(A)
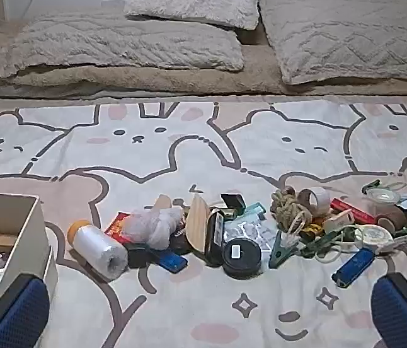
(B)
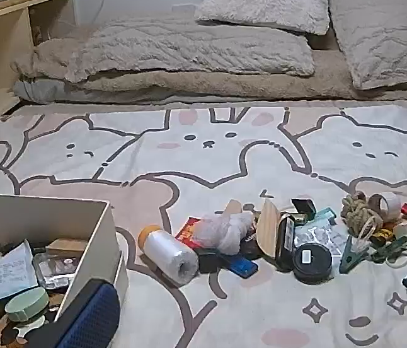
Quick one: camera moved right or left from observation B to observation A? Right.
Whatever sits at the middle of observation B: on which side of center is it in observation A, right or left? Left.
